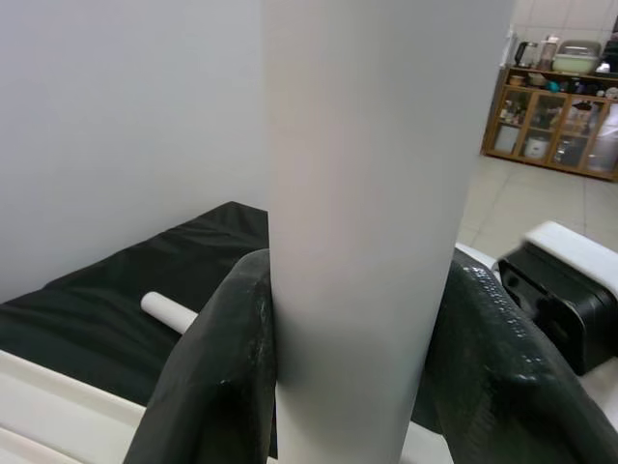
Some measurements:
What's the distance to the point at (393, 304) from the camera position?
a: 0.118 m b: 0.064 m
b
The point at (470, 267): more than 0.13 m from the lens or not?
a: Yes b: No
b
Which one is less deep in the scene, the point at (421, 210) or the point at (409, 401)?
a: the point at (409, 401) b: the point at (421, 210)
b
Tell me the distance from the viewpoint to the point at (224, 297).
a: 0.034 m b: 0.069 m
b
For the log: distance between the point at (224, 297) and the point at (470, 267)?
a: 0.021 m b: 0.046 m
b
What distance is the point at (268, 372) from the camera at?
a: 0.146 m b: 0.015 m c: 0.032 m d: 0.068 m
d
